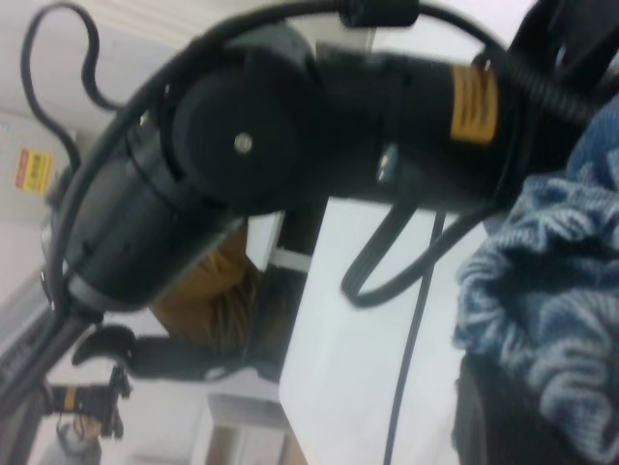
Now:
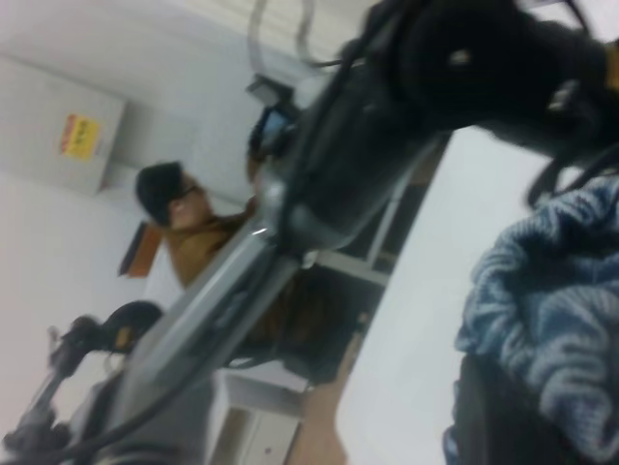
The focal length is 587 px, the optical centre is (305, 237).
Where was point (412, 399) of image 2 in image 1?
[330, 351]
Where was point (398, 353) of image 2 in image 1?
[320, 314]
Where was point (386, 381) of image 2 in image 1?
[312, 342]
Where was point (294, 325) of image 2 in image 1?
[260, 330]
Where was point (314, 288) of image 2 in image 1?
[276, 290]
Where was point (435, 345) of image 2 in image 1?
[346, 298]
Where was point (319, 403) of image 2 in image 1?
hidden
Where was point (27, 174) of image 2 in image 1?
out of view
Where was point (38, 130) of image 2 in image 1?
out of view
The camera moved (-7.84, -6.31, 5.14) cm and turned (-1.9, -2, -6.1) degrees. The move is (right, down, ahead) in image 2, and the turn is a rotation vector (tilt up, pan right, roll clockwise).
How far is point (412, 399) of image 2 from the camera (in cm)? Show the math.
In image 1: (330, 351)
Lens distortion: small
Corrected for the turn = (330, 351) rotated by (1.9, 2, 6.1) degrees = (339, 334)
Shift in x = 339 − 412 = -73 px
Pixels from centre = 339 − 305 = 34 px
Depth = (focal length × move right − pixels from centre × move ahead) / shift = (587 × (-7.84) − 34 × 5.14) / (-73) = (-4602.08 − 174.76) / (-73) = -4776.84 / (-73) = 65.4 cm
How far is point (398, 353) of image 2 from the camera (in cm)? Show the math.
In image 1: (320, 314)
Lens distortion: small
Corrected for the turn = (320, 314) rotated by (1.9, 2, 6.1) degrees = (333, 297)
Shift in x = 333 − 398 = -65 px
Pixels from centre = 333 − 305 = 28 px
Depth = (focal length × move right − pixels from centre × move ahead) / shift = (587 × (-7.84) − 28 × 5.14) / (-65) = (-4602.08 − 143.92) / (-65) = -4746 / (-65) = 73.0 cm
